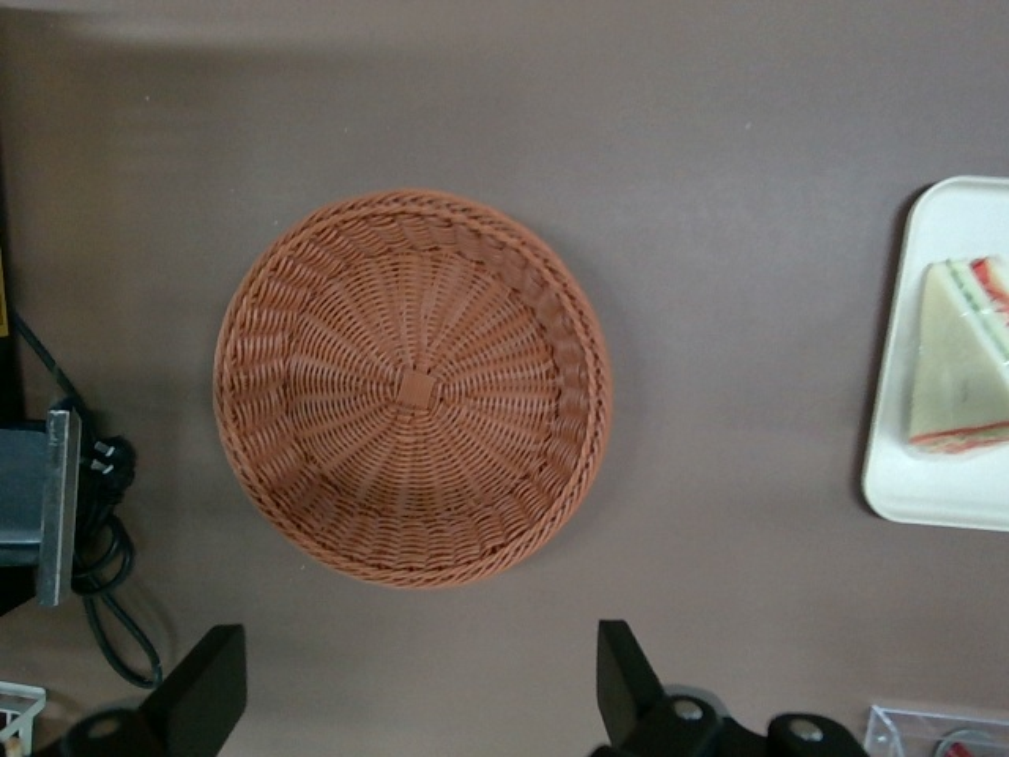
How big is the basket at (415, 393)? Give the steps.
True size ≈ 29.1 cm
Edges: (215, 389), (610, 389)
Size in pixels = 610 - 215 = 395 px
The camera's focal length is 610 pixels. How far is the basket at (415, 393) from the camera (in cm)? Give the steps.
Depth = focal length * true size / size in pixels = 610 * 29.1 / 395 = 44.9 cm
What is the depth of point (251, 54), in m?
0.469
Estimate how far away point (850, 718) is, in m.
0.523
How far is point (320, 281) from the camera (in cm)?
47.4
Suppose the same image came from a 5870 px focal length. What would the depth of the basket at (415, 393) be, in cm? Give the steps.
Depth = focal length * true size / size in pixels = 5870 * 29.1 / 395 = 432.4 cm
